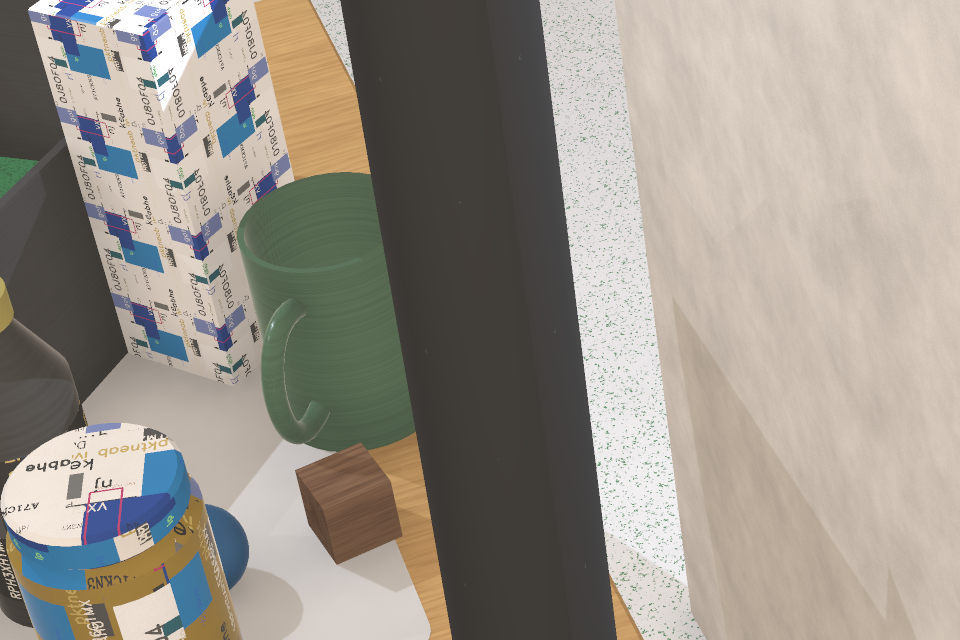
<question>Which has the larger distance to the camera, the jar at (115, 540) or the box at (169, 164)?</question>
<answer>The box.</answer>
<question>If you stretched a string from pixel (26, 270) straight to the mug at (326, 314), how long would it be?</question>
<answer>5.8 inches.</answer>
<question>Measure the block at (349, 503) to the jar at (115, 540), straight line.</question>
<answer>7.1 inches.</answer>
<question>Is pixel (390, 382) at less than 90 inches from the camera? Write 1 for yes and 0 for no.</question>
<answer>1</answer>
